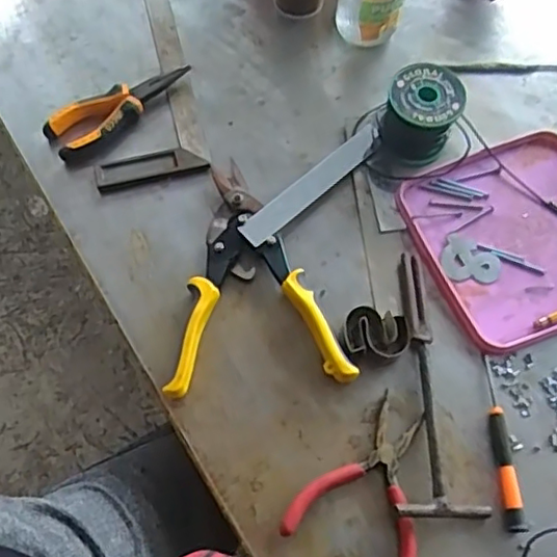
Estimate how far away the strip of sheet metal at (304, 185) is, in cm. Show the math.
Edges: (245, 239), (377, 132)
Physical size parallel to the image plane ≈ 16.4 cm
Apparent size = √((377 - 245)² + (239 - 132)²) = 170 px
Focal length ≈ 650 px
Distance = focal length × physical size / apparent size = 650 × 16.4 / 170 = 62.7 cm
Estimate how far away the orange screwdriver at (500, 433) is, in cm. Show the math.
Edges: (486, 355), (516, 533)
Physical size parallel to the image plane ≈ 14.7 cm
Apparent size = √((516 - 486)² + (533 - 355)²) = 181 px
Distance = focal length × physical size / apparent size = 650 × 14.7 / 181 = 52.8 cm
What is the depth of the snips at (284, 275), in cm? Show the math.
Edges: (215, 169), (353, 380)
Physical size parallel to the image plane ≈ 22.6 cm
Apparent size = √((353 - 215)² + (380 - 169)²) = 252 px
Distance = focal length × physical size / apparent size = 650 × 22.6 / 252 = 58.3 cm
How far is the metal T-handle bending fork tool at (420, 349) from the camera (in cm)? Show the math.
Edges: (415, 254), (419, 518)
Physical size parallel to the image plane ≈ 22.0 cm
Apparent size = √((419 - 415)² + (518 - 254)²) = 264 px
Distance = focal length × physical size / apparent size = 650 × 22.0 / 264 = 54.2 cm
